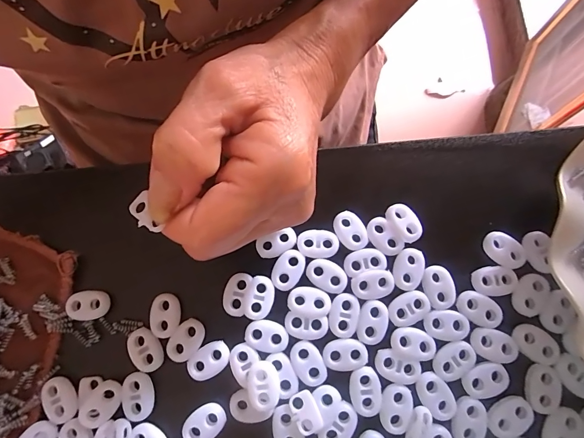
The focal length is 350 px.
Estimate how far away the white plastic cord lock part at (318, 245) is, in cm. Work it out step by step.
Edge pixels: (296, 244), (339, 244)
Actual size ≈ 2.3 cm
Size in the image = 339 - 296 = 43 px
Distance from the camera = focal length · actual size / size in the image = 350 · 2.3 / 43 = 18.7 cm
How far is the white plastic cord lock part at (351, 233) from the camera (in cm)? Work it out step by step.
Edge pixels: (340, 212), (360, 249)
Actual size ≈ 2.3 cm
Size in the image = √((360 - 340)² + (249 - 212)²) = 42 px
Distance from the camera = focal length · actual size / size in the image = 350 · 2.3 / 42 = 19.2 cm
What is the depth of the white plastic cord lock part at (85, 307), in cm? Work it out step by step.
Edge pixels: (65, 308), (111, 302)
Actual size ≈ 2.4 cm
Size in the image = √((111 - 65)² + (308 - 302)²) = 46 px
Distance from the camera = focal length · actual size / size in the image = 350 · 2.4 / 46 = 18.3 cm
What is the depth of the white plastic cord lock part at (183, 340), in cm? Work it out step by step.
Edge pixels: (200, 322), (171, 359)
Actual size ≈ 2.5 cm
Size in the image = √((200 - 171)² + (359 - 322)²) = 47 px
Distance from the camera = focal length · actual size / size in the image = 350 · 2.5 / 47 = 18.6 cm
